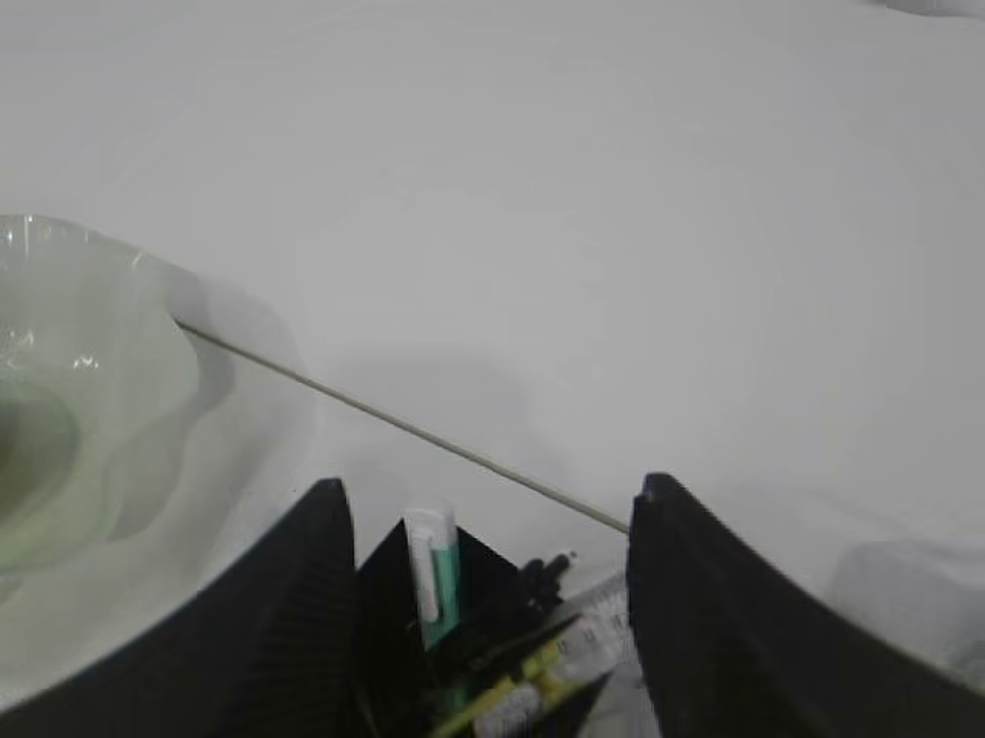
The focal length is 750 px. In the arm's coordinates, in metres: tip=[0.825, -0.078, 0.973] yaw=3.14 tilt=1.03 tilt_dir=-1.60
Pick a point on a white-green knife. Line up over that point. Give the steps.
White-green knife: pixel (433, 568)
Going straight down, the gripper lands at: (466, 664)
Gap right in the picture ≈ -0.010 m
Gap up in the picture ≈ 0.025 m
Picture right, in the arm's axes = (cos(yaw), sin(yaw)) = (cos(3.14), sin(3.14)) = (-1.000, 0.002)
Picture up, in the arm's axes = (-sin(yaw), cos(yaw)) = (-0.002, -1.000)
Move = gap right × picture right + gap up × picture up = -0.010 × (-1.000, 0.002) + 0.025 × (-0.002, -1.000) = (0.010, -0.025) m
New position = tip + move = (0.825, -0.078) + (0.010, -0.025) = (0.835, -0.103) m
Length of the move = √(0.010² + (-0.025)²) = 0.027 m
Already lined up (within 0.02 m)? 0.027 ≥ 0.02, so no
